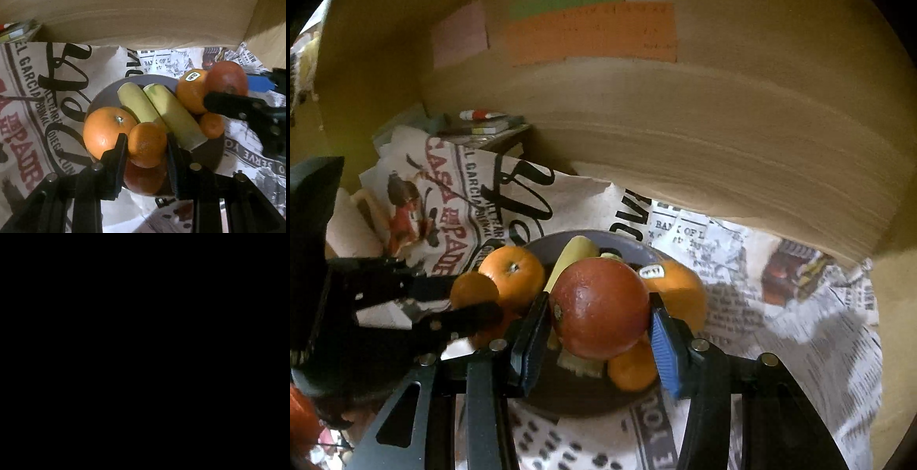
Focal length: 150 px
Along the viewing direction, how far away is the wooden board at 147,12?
I'd say 0.224 m.
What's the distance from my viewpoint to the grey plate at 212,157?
It's about 0.181 m away.
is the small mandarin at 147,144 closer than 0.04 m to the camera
no
